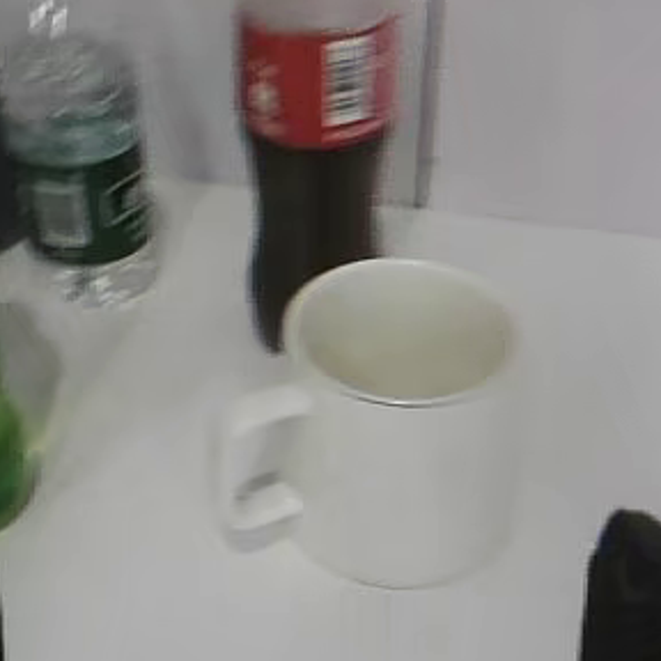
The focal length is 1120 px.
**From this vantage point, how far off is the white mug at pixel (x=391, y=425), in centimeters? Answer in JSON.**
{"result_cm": 34.4}

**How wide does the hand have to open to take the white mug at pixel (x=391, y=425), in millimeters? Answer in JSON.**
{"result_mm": 90}

